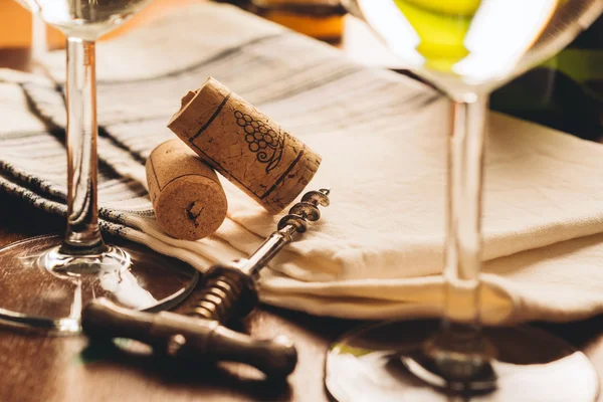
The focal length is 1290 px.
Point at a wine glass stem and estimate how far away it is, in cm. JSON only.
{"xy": [463, 215], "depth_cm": 33.0}
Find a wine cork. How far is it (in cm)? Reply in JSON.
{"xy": [244, 146], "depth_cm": 42.8}
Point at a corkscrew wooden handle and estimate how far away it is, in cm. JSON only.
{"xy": [188, 337], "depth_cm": 33.2}
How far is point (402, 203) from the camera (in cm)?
46.3
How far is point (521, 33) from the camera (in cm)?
30.4
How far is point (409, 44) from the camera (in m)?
0.314
